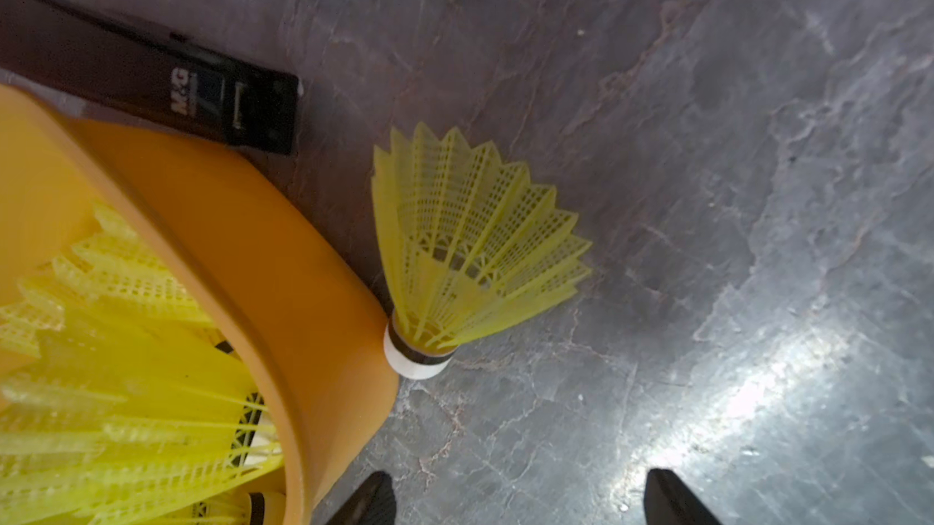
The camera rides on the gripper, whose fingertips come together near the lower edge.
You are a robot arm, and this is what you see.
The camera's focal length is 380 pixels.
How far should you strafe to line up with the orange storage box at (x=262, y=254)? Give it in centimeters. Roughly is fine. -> 8 centimeters left, roughly.
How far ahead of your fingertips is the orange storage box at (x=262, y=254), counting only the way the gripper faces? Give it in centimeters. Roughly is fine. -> 4 centimeters ahead.
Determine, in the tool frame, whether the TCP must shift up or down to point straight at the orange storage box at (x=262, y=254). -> Move the gripper up.
